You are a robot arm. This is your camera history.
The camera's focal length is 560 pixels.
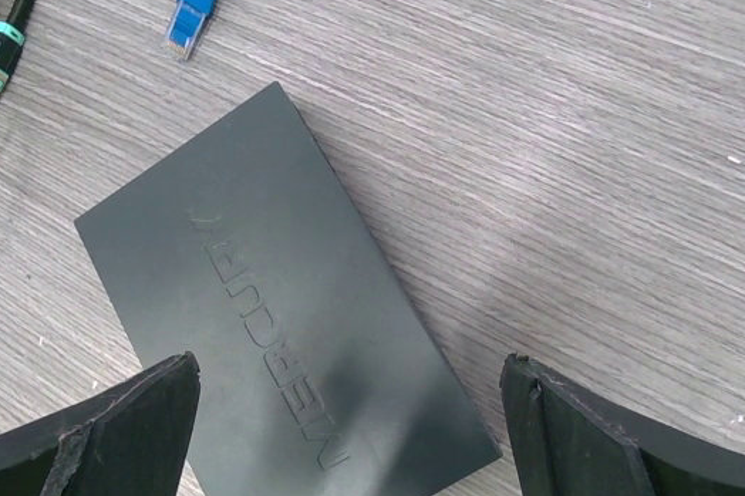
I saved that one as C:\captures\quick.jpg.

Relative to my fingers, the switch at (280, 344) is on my left.
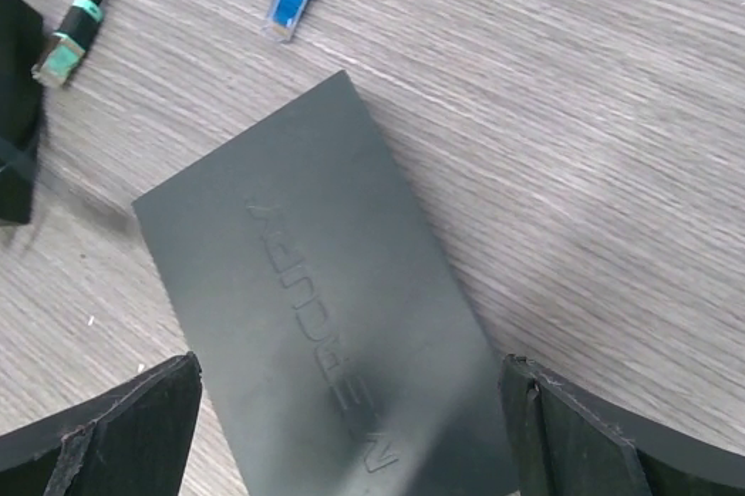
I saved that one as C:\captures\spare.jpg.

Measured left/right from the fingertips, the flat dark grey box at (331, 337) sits 0.7 centimetres to the left.
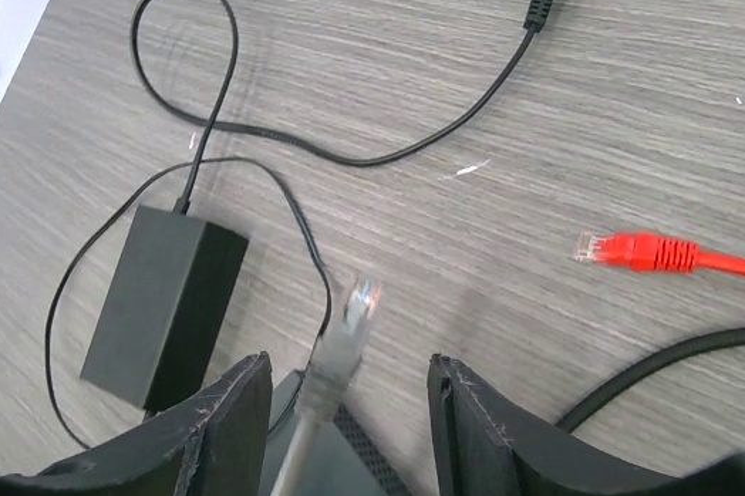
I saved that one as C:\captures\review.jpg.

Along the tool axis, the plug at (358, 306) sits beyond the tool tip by 1.9 centimetres.
